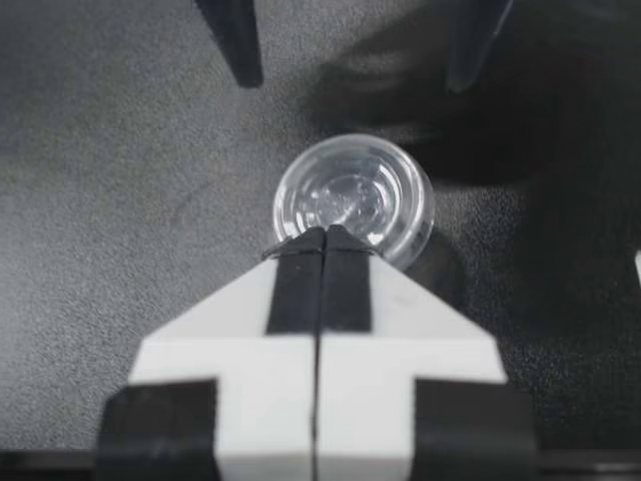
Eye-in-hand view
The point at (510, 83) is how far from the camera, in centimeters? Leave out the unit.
21.1
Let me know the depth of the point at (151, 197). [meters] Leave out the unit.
0.235
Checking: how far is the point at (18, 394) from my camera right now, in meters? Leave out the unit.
0.224
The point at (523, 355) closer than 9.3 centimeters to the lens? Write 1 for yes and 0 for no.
0
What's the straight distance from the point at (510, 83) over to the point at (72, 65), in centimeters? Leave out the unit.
17.9
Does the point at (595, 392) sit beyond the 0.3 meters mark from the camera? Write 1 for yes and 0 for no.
0
